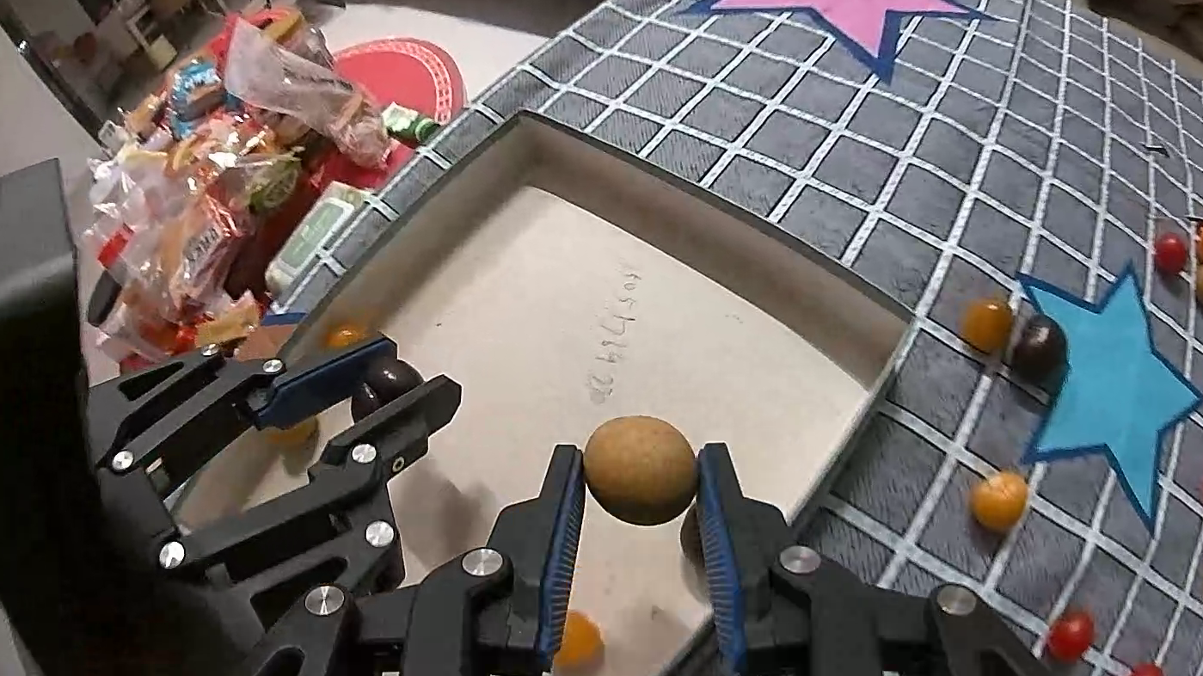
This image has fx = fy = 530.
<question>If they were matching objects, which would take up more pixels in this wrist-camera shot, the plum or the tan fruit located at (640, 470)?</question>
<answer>the tan fruit</answer>
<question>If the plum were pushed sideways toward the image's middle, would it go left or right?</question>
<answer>left</answer>
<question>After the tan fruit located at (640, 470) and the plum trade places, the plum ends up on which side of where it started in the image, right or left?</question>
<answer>left</answer>
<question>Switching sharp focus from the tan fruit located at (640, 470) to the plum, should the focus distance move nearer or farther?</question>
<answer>farther</answer>
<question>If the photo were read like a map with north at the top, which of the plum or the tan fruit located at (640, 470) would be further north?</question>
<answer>the plum</answer>
